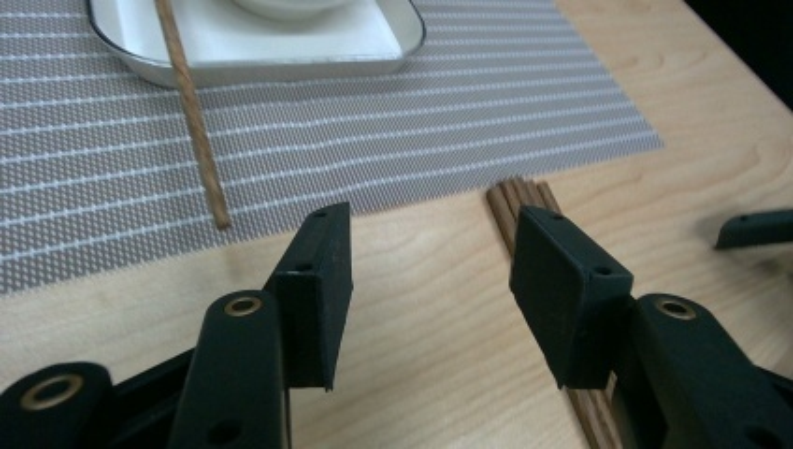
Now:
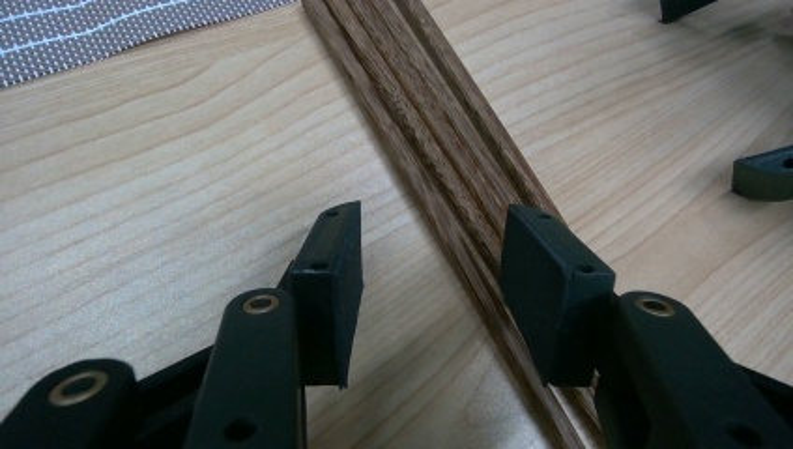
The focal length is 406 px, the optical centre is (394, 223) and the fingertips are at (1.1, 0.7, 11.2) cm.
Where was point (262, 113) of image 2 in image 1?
[452, 284]
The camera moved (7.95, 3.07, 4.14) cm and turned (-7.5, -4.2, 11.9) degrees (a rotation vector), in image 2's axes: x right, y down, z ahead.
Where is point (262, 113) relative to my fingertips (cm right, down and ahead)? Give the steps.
Same point in image 1: (452, 284)
Lens distortion: small
With the camera's turn undone = (452, 284) rotated by (7.5, 4.2, -11.9) degrees = (488, 215)
Parallax in x = 488 − 262 = 226 px
Pixels from centre = 488 − 394 = 94 px
Depth = (focal length × move right − pixels from centre × move ahead) / parallax = (406 × 7.95 − 94 × 4.14) / 226 = (3227.7 − 389.16) / 226 = 2838.54 / 226 = 12.6 cm
Right of the camera = (x − centre x) × depth / focal length = (262 − 394) × 12.6 / 406 = -4.1 cm
Down from the camera = (y − centre y) × depth / focal length = (113 − 223) × 12.6 / 406 = -3.4 cm
From the fingertips = (right, down, depth) − fingertips = (-4.1, -3.4, 12.6) − (1.1, 0.7, 11.2) = (-5.2, -4.1, 1.4) cm
Between the fingers? no
